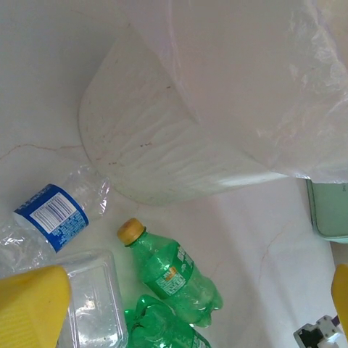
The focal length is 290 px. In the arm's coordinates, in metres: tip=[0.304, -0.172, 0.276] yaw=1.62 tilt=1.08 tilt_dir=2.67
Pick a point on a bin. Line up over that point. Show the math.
Bin: pixel (180, 144)
Spot straight below the gripper: (17, 293)
Error right in the image ≈ 0.066 m
Error up in the image ≈ 0.117 m
Image right, in the arm's axes = (cos(yaw), sin(yaw)) = (cos(1.62), sin(1.62)) = (-0.049, 0.999)
Image up, in the arm's axes = (-sin(yaw), cos(yaw)) = (-0.999, -0.049)
Move = error right × image right + error up × image up = 0.066 × (-0.049, 0.999) + 0.117 × (-0.999, -0.049) = (-0.120, 0.060) m
New position = tip + move = (0.304, -0.172) + (-0.120, 0.060) = (0.184, -0.112) m
Distance to move = √((-0.120)² + 0.060²) = 0.134 m
Lined up before moving (within 0.02 m)? 0.134 ≥ 0.02, so no
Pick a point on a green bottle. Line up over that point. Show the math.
Green bottle: pixel (173, 275)
Spot straight below the gripper: (17, 293)
Error right in the image ≈ 0.140 m
Error up in the image ≈ 0.020 m
Image right, in the arm's axes = (cos(yaw), sin(yaw)) = (cos(1.62), sin(1.62)) = (-0.049, 0.999)
Image up, in the arm's axes = (-sin(yaw), cos(yaw)) = (-0.999, -0.049)
Move = error right × image right + error up × image up = 0.140 × (-0.049, 0.999) + 0.020 × (-0.999, -0.049) = (-0.027, 0.139) m
New position = tip + move = (0.304, -0.172) + (-0.027, 0.139) = (0.277, -0.033) m
Distance to move = √((-0.027)² + 0.139²) = 0.142 m
Lined up before moving (within 0.02 m)? 0.142 ≥ 0.02, so no
